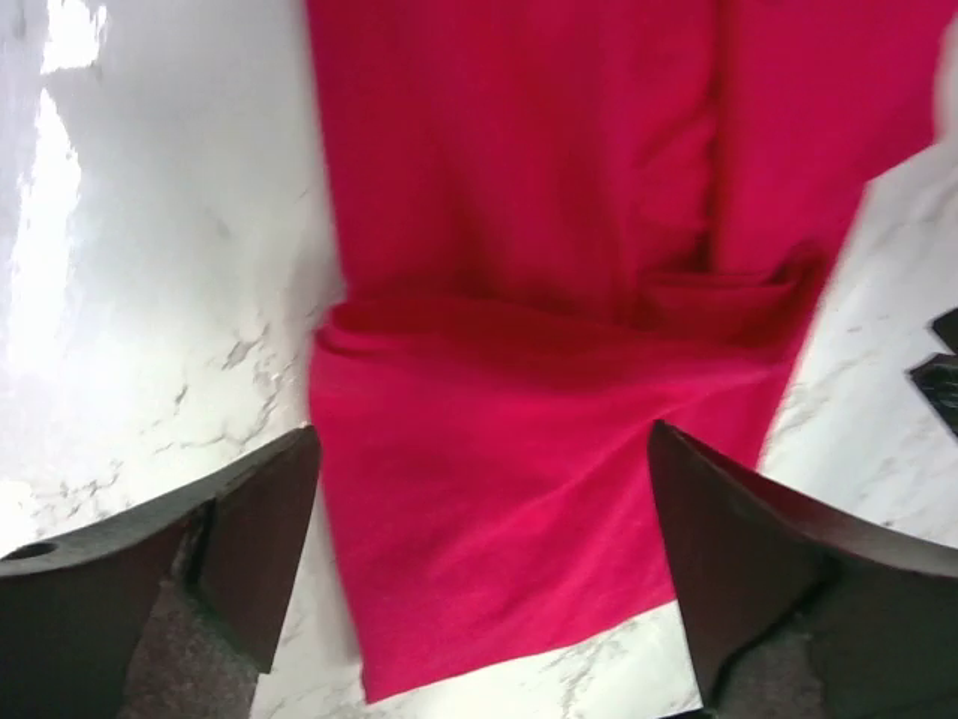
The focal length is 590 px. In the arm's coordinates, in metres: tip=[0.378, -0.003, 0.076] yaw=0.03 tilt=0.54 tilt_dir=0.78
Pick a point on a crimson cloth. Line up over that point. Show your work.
Crimson cloth: at (596, 198)
Spot straight below the gripper: (426, 359)
Error right in the image ≈ 0.061 m
Error up in the image ≈ 0.042 m
Image right, in the arm's axes = (cos(yaw), sin(yaw)) = (cos(0.03), sin(0.03)) = (1.000, 0.030)
Image up, in the arm's axes = (-sin(yaw), cos(yaw)) = (-0.030, 1.000)
Move = error right · image right + error up · image up = 0.061 · (1.000, 0.030) + 0.042 · (-0.030, 1.000) = (0.060, 0.044) m
Target = tip + move = (0.378, -0.003) + (0.060, 0.044) = (0.438, 0.041) m
Distance to move = √(0.060² + 0.044²) = 0.074 m
Lined up before moving (within 0.02 m)? 0.074 ≥ 0.02, so no
